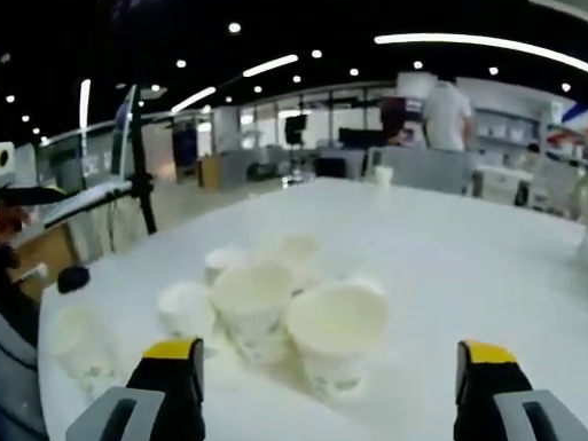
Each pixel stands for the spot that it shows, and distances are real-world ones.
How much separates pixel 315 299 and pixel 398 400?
4.56 inches

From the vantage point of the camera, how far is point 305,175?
5.192m

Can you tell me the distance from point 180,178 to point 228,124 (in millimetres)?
1823

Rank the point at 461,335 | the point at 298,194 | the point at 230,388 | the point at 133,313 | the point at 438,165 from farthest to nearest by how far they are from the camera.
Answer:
the point at 438,165, the point at 298,194, the point at 133,313, the point at 461,335, the point at 230,388

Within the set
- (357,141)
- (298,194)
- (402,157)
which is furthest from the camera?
(357,141)

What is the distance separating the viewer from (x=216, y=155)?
16.551ft

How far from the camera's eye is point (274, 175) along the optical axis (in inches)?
223.34

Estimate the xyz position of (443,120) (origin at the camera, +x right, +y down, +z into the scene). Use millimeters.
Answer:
(1323, -951, 1785)

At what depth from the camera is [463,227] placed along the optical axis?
49.0 centimetres

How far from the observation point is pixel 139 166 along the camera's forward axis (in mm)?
643

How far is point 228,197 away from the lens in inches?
177.93

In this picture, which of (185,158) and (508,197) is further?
(185,158)

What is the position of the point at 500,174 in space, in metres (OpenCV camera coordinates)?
(2.091, -0.527, 1.801)

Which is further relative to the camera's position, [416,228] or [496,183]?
[496,183]

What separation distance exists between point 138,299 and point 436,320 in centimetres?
42.2

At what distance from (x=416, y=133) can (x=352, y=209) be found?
2.555 meters

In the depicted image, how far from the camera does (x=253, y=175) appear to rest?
5573 millimetres

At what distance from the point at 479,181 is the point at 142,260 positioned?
2783 millimetres

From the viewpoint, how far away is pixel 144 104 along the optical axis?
16.054 feet

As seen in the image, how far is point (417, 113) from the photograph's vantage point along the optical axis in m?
2.515

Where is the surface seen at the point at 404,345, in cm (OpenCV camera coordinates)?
(11.0, 12.8, 20.5)

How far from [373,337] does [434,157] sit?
3.866ft

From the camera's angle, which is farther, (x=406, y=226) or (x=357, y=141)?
(x=357, y=141)
